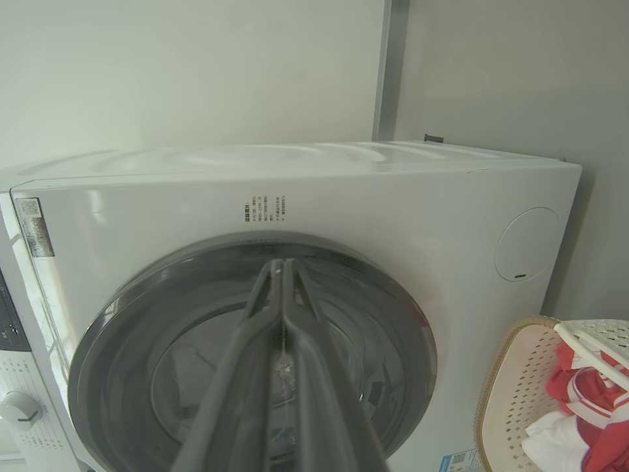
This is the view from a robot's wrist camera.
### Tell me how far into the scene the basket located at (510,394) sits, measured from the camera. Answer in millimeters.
466 millimeters

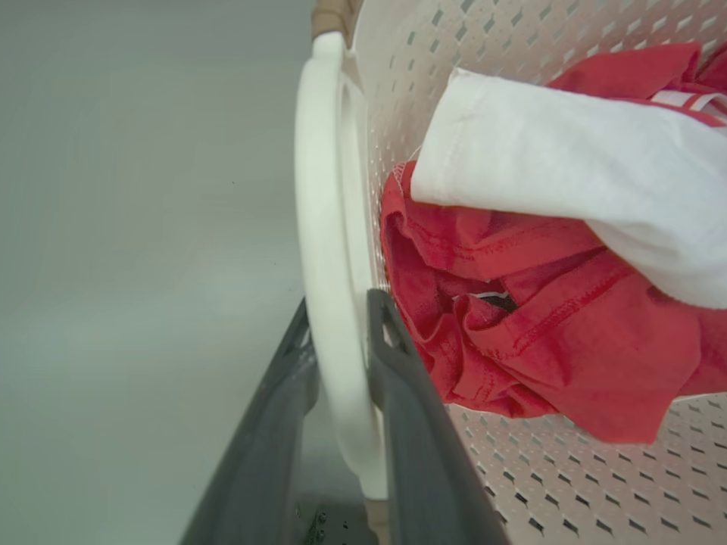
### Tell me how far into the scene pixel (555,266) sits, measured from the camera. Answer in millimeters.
154 millimeters

